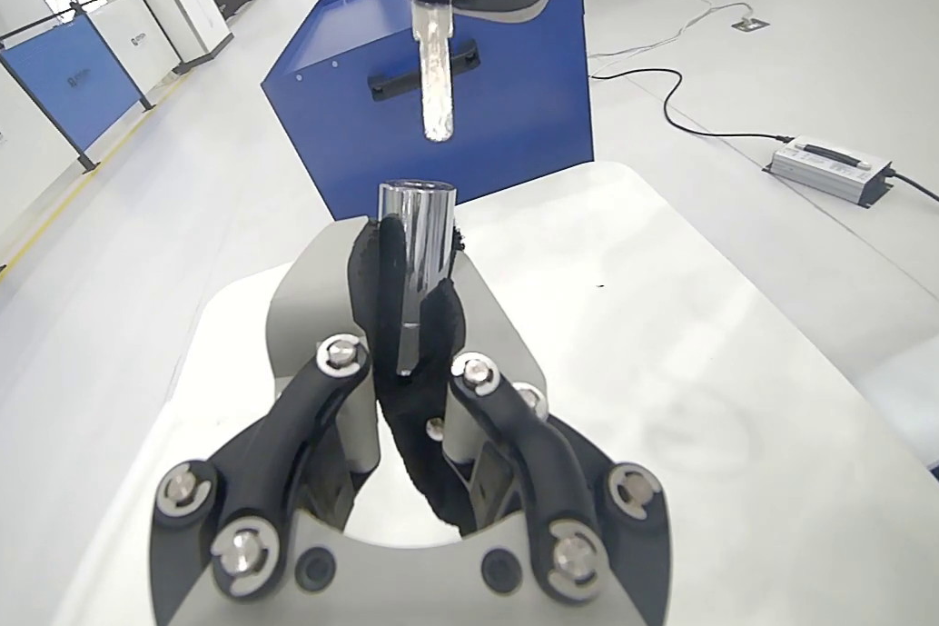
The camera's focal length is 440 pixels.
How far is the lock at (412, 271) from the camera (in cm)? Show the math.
Real size ≈ 5.2 cm
Opposite edges: (406, 375), (418, 180)
Size in pixels = √((418 − 406)² + (375 − 180)²) = 195 px
Distance = focal length × real size ÷ size in pixels = 440 × 5.2 ÷ 195 = 11.7 cm
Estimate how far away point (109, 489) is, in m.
1.193
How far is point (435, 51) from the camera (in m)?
0.117
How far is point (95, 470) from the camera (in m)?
1.257
